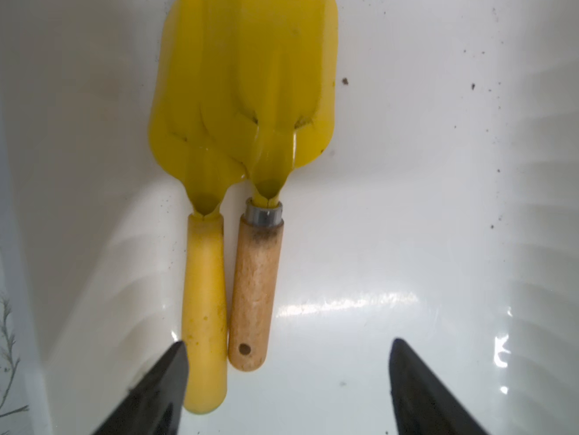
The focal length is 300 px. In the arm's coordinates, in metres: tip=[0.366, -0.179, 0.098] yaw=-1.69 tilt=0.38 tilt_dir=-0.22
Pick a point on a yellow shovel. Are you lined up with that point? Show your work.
Yellow shovel: pixel (271, 18)
Where the gripper would land: (281, 270)
Gap right in the image ≈ -0.005 m
Gap up in the image ≈ 0.116 m
Image right, in the arm's axes = (cos(yaw), sin(yaw)) = (cos(-1.69), sin(-1.69)) = (-0.119, -0.993)
Image up, in the arm's axes = (-sin(yaw), cos(yaw)) = (0.993, -0.119)
Move = gap right × image right + gap up × image up = -0.005 × (-0.119, -0.993) + 0.116 × (0.993, -0.119) = (0.116, -0.009) m
New position = tip + move = (0.366, -0.179) + (0.116, -0.009) = (0.482, -0.188) m
Length of the move = √(0.116² + (-0.009)²) = 0.116 m
Lined up (within 0.02 m)? 0.116 ≥ 0.02, so no
